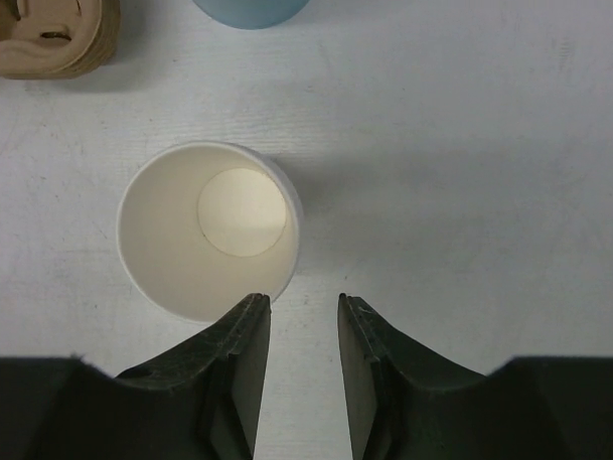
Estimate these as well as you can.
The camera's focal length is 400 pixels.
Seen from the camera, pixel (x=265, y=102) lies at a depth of 28.7 cm.
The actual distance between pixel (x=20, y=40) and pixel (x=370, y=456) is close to 27.5 cm.
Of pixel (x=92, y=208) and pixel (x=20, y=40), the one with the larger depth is pixel (x=92, y=208).
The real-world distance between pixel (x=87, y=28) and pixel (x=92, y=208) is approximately 13.4 cm.
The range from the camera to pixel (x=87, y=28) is 22.0 cm.
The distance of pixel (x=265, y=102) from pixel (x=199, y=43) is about 6.2 cm.
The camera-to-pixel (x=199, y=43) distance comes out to 28.2 cm.
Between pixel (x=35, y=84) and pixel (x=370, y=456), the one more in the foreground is pixel (x=370, y=456).
